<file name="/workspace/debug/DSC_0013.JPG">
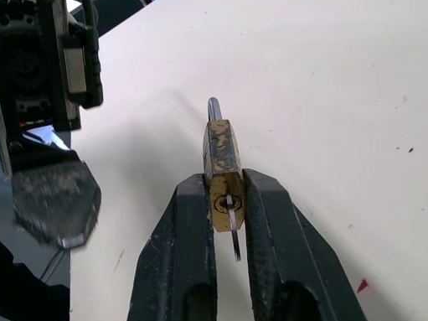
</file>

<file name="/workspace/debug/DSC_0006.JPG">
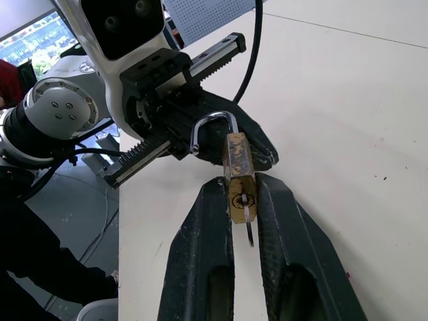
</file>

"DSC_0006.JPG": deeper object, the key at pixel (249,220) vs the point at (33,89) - The point at (33,89)
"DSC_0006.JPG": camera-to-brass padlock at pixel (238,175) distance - 8.9 cm
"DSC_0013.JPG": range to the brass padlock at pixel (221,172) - 8.9 cm
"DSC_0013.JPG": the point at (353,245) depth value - 16.0 cm
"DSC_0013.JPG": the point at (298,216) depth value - 7.8 cm
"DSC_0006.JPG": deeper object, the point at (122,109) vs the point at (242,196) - The point at (122,109)
